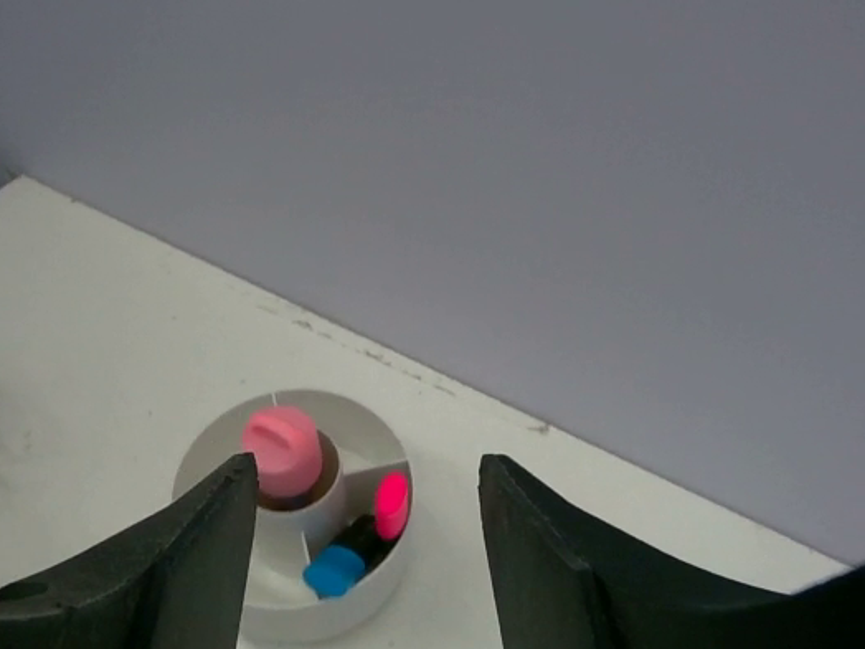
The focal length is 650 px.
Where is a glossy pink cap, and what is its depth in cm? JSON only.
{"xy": [281, 438], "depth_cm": 33.5}
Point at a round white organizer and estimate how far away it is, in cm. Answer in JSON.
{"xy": [278, 549], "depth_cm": 37.7}
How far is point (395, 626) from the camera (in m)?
0.430
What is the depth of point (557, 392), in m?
0.498
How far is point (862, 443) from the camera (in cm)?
38.4
